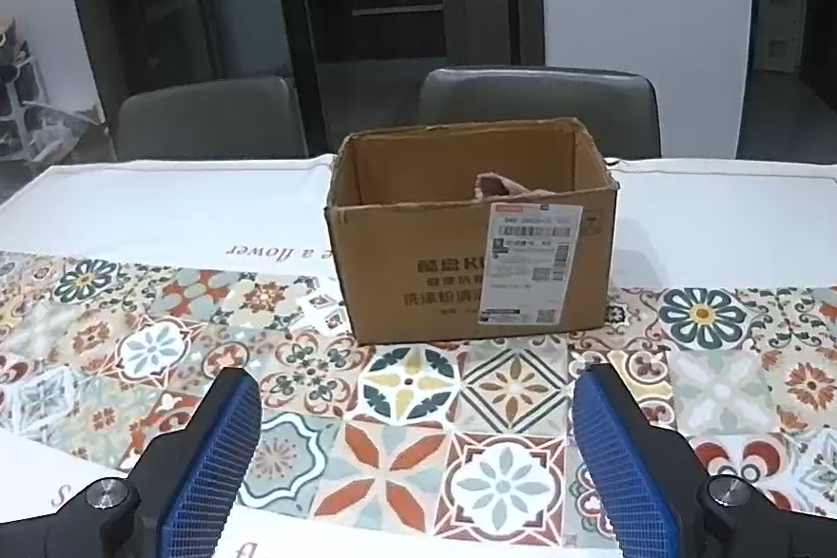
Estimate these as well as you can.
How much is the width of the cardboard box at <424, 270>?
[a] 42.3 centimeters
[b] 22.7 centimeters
b
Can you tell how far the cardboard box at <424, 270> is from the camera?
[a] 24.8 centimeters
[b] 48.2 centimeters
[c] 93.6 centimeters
b
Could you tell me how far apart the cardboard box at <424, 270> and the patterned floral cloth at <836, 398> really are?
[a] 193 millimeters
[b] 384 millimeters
b
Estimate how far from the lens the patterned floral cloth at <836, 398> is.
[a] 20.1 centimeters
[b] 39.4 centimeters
b
